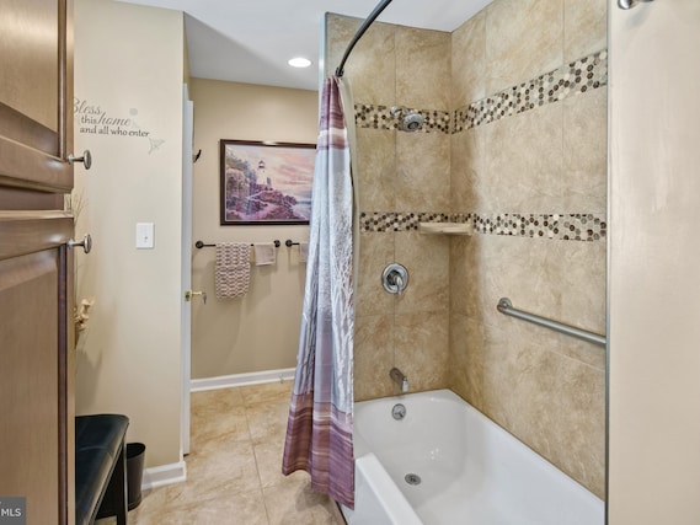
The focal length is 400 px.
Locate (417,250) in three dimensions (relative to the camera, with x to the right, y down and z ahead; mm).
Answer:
(374, -69, 2237)

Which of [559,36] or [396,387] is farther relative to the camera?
[396,387]

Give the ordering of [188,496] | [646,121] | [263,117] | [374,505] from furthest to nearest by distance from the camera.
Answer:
[263,117], [188,496], [374,505], [646,121]

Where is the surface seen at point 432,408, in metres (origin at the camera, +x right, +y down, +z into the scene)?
(0.45, 0.80, 2.20)

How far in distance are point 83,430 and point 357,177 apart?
1606 mm

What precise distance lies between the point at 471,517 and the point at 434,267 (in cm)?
121

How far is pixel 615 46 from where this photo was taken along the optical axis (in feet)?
1.89

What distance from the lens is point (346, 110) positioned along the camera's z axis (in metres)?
1.88

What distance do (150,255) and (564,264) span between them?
6.37 ft

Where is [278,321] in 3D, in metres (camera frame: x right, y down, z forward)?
(-0.63, 0.52, 3.45)

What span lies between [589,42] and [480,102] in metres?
0.59

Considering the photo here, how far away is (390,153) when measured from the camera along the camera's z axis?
215 cm

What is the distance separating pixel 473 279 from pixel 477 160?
614mm

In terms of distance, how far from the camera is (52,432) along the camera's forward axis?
2.16ft

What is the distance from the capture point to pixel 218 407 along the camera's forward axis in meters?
2.96

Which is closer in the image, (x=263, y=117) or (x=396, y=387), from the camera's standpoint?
(x=396, y=387)

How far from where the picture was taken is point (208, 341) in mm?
3254

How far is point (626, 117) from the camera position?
57 cm

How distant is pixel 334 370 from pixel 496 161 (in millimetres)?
1253

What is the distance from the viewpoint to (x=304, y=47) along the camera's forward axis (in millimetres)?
2525

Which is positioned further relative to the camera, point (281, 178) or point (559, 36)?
point (281, 178)

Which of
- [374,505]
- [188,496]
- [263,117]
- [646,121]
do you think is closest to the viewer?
[646,121]

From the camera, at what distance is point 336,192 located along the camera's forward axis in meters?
1.84
